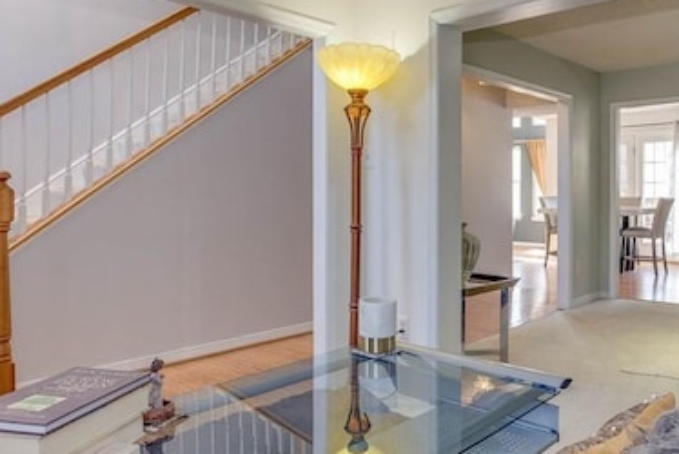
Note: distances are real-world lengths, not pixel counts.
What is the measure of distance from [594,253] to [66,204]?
4748 mm

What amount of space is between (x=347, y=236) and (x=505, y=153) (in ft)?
12.7

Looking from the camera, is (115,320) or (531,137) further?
(531,137)

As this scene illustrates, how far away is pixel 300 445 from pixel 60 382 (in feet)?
1.95

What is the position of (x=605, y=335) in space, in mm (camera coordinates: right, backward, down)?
(2123, -4331, 865)

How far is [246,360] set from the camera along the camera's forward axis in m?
4.19

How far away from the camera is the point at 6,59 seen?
4.40 metres

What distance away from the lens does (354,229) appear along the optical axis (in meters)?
3.01

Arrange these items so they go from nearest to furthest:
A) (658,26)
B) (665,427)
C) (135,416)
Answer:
(665,427), (135,416), (658,26)

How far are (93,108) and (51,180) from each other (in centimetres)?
56

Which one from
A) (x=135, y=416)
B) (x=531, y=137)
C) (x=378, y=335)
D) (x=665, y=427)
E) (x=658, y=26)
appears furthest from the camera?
(x=531, y=137)

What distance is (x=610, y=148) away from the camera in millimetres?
5677

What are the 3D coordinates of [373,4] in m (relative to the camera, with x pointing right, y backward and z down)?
(0.20, -3.22, -1.29)

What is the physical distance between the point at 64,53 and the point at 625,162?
8213 millimetres

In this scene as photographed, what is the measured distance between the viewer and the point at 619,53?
484 centimetres

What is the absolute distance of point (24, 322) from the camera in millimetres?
3642

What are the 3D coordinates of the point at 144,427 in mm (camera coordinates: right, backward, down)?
(-479, -1578, 503)

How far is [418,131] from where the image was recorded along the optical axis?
3052mm

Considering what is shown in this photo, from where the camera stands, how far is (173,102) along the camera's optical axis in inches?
168

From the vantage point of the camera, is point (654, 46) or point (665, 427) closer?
point (665, 427)

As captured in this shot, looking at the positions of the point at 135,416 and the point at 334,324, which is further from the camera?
the point at 334,324

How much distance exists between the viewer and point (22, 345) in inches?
144

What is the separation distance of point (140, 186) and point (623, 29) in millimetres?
3722
